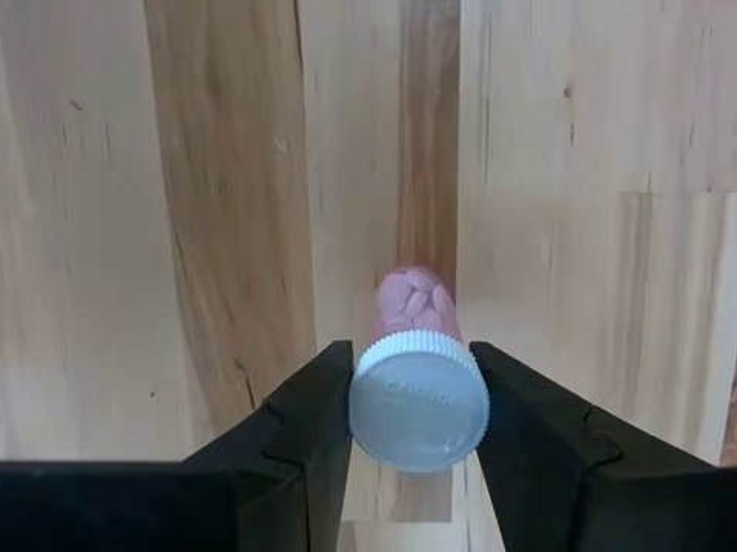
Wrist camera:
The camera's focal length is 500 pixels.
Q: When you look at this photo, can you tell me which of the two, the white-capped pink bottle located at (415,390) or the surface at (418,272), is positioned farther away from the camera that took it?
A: the surface at (418,272)
